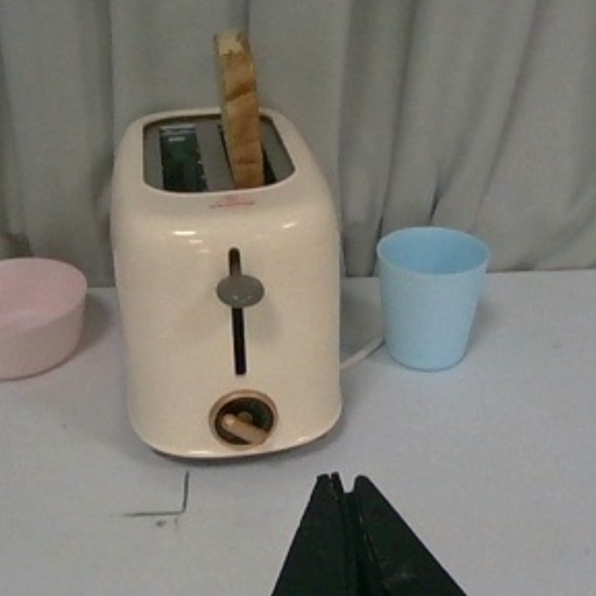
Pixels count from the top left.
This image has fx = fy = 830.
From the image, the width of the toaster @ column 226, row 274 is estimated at 124 mm.
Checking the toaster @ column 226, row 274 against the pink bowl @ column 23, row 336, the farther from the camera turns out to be the pink bowl.
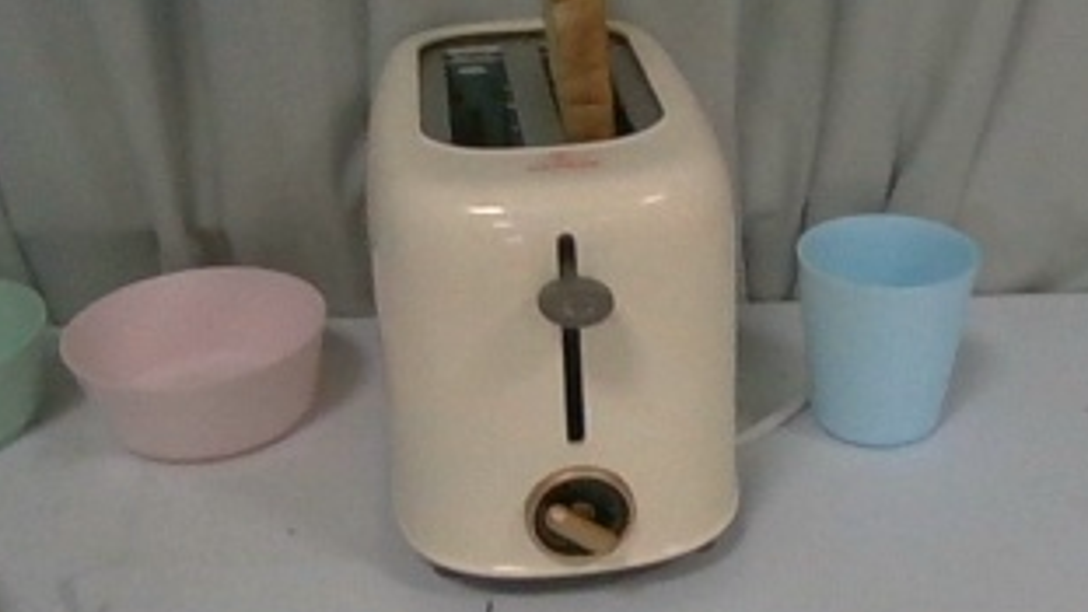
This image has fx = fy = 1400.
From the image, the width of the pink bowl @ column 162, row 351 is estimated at 114 mm.
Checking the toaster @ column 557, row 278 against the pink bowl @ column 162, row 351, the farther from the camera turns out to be the pink bowl.
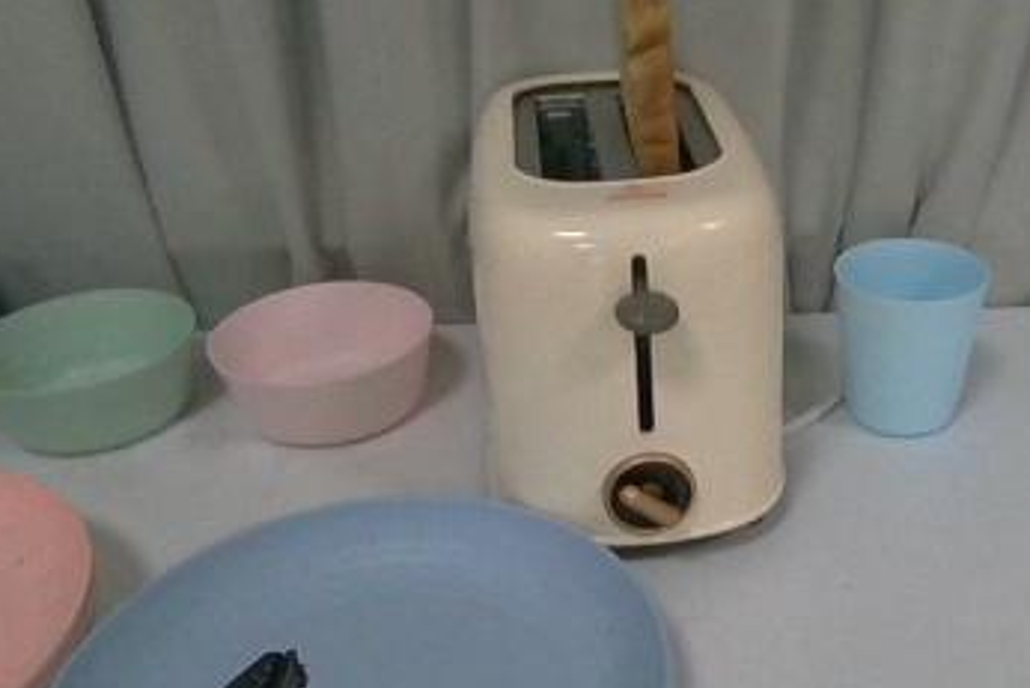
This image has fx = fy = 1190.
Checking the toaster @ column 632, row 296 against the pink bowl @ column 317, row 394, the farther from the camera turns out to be the pink bowl.
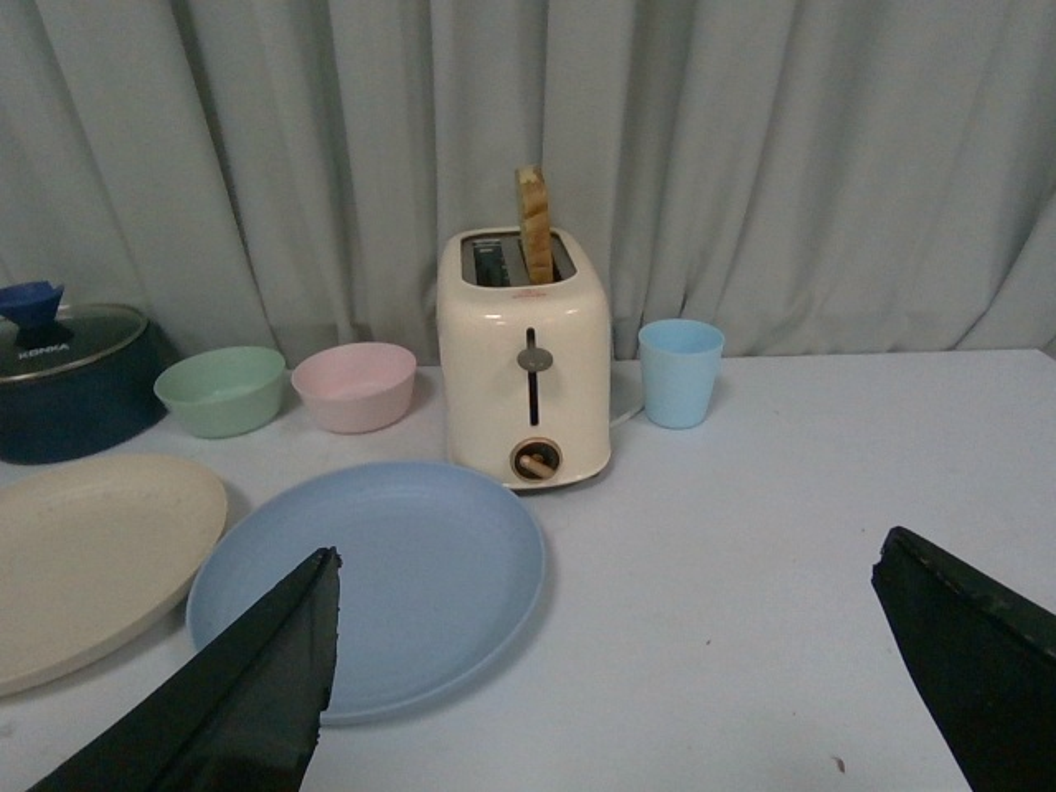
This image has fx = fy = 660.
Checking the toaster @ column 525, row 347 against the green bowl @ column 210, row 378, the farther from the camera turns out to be the green bowl.
